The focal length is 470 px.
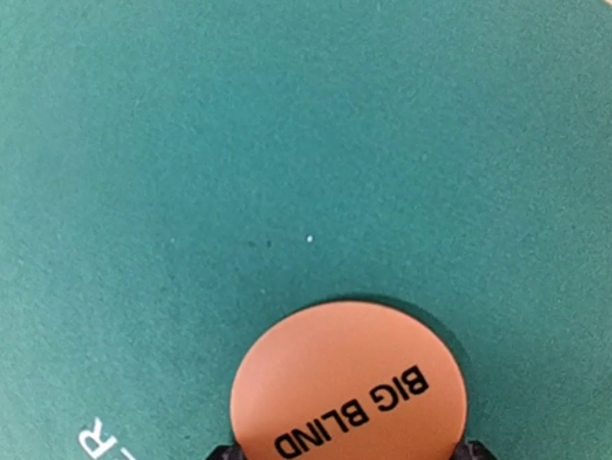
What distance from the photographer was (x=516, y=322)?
0.294 feet

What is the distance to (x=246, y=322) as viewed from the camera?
0.10 meters

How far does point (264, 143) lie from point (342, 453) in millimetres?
65

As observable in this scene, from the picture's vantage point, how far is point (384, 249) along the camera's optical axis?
0.09 meters

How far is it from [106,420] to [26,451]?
0.105 feet

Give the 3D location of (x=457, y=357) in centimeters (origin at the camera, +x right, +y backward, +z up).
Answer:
(3.1, -9.1, -2.7)

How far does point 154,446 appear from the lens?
0.10 metres

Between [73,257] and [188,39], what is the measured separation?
2.16 inches

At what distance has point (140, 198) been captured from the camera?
0.10 metres

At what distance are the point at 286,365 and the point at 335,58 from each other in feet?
0.20

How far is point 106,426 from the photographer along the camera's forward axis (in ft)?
0.32

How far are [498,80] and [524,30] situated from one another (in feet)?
0.05

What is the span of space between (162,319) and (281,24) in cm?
6.8

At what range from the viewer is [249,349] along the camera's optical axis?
0.10 meters

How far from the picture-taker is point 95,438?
3.91 inches

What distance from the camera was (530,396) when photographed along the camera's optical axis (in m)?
0.09

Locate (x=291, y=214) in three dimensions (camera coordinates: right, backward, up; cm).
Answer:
(-0.3, -9.3, 0.3)

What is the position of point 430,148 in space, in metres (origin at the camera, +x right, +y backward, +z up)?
(0.025, -0.090, 0.016)
